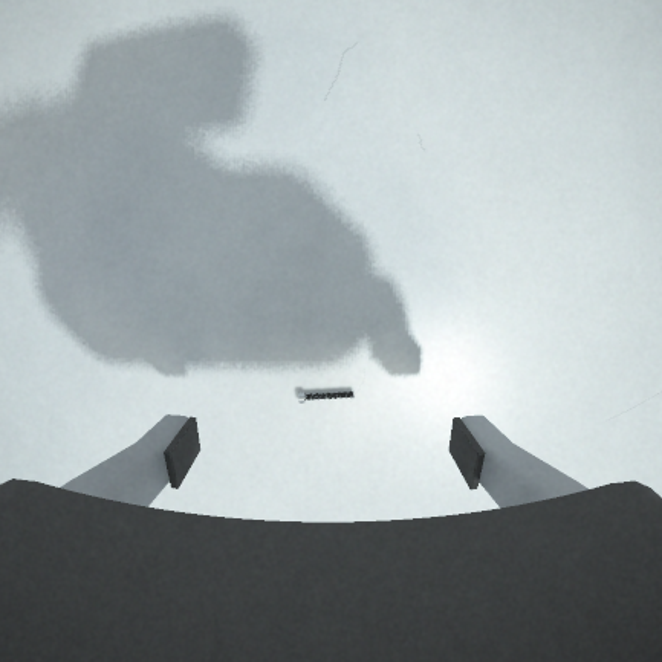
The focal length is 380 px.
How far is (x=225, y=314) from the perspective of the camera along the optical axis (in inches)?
5.39

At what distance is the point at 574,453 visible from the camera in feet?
0.519

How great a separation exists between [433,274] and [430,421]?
2.35 inches

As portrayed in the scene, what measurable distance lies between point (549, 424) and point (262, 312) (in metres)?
0.138

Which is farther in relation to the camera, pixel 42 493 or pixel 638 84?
pixel 638 84

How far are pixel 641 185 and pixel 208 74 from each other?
7.83 inches

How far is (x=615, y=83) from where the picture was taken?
0.384 feet

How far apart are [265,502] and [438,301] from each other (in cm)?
11.3

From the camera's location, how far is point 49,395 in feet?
0.469

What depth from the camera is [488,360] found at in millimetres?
144

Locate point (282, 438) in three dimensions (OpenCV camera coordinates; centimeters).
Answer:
(-2.0, 4.4, 14.9)

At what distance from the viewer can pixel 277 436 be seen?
149 mm

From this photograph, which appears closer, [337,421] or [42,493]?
[42,493]

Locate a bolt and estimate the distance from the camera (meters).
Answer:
[340,395], 0.142 meters

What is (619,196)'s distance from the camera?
130mm

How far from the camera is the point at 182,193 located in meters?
0.126

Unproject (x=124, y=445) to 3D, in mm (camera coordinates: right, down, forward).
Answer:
(-93, 53, 149)
